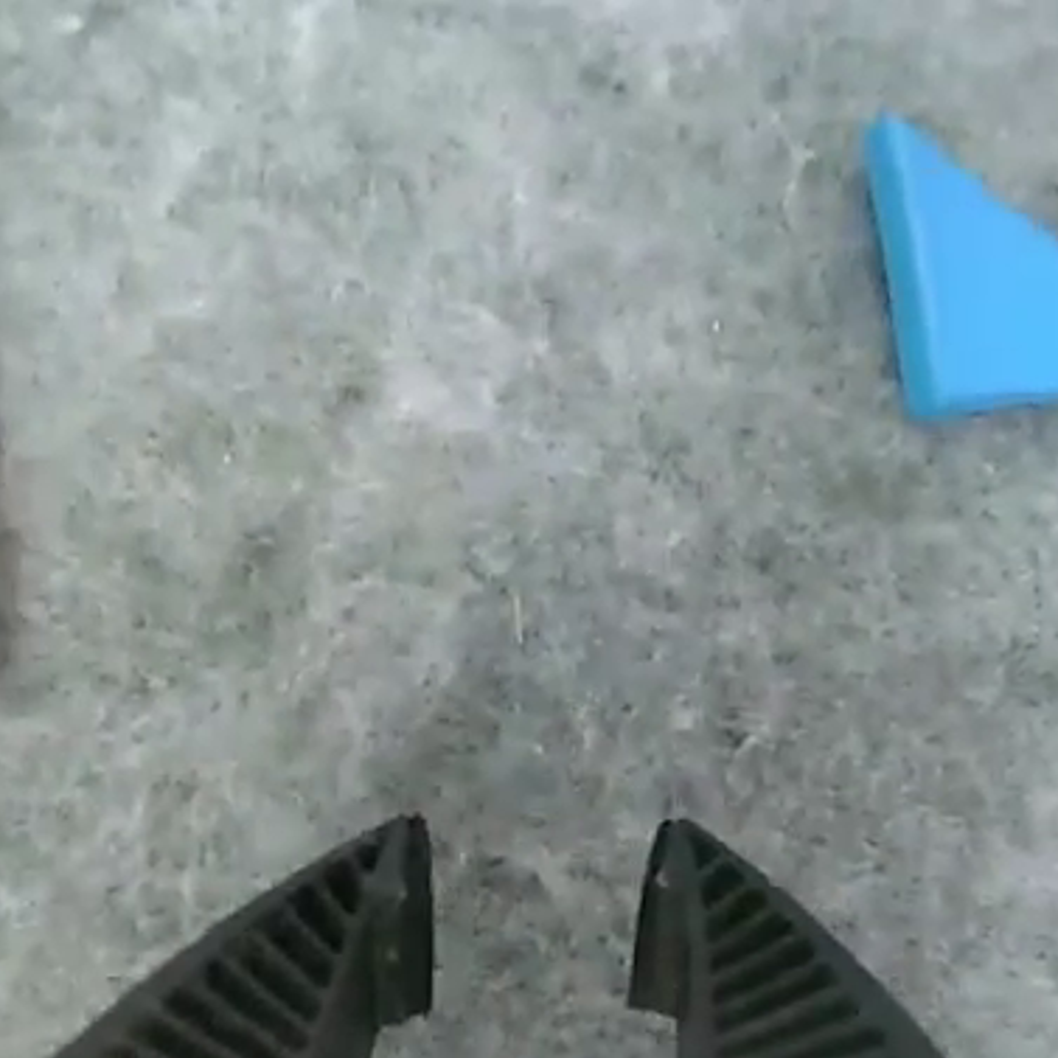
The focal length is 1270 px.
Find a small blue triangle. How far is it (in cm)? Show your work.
Position in the image: (992, 287)
Edges: (907, 411), (1049, 230)
Apparent size = √((1049 - 907)² + (411 - 230)²) = 230 px
Physical size ≈ 2.6 cm
Distance = focal length · physical size / apparent size = 1270 · 2.6 / 230 = 14.4 cm
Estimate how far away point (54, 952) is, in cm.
13.5
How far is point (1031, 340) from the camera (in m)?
0.147
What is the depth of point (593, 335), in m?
0.148
